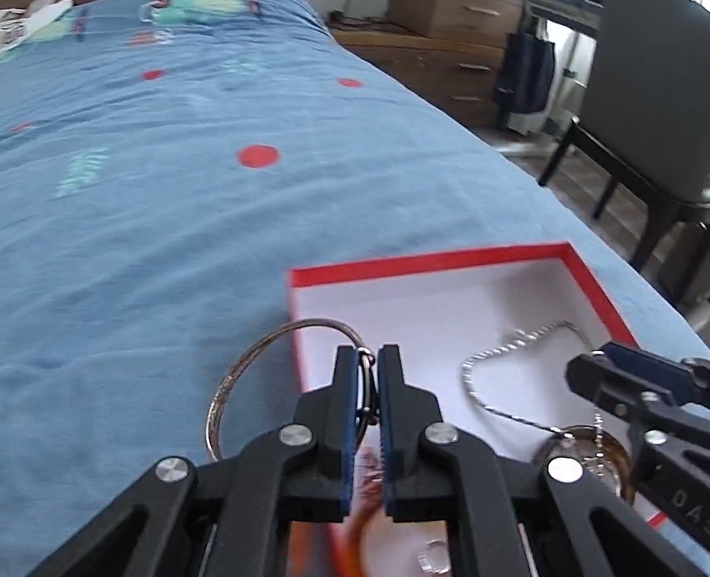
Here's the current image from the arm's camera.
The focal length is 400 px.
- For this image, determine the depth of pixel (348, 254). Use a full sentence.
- Pixel (348, 254) sits 30 centimetres from the camera.
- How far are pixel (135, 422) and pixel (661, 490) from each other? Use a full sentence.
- As the crow flies, pixel (135, 422) to pixel (661, 490) is 23 centimetres.
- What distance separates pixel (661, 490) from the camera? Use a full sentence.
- From the lens, pixel (661, 490) is about 7 centimetres away.
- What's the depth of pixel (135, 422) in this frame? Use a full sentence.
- Relative to the camera, pixel (135, 422) sits at a depth of 19 centimetres.
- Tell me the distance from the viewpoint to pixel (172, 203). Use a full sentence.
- In this image, the depth of pixel (172, 203) is roughly 32 centimetres.
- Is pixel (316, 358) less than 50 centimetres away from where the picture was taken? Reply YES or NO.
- YES.
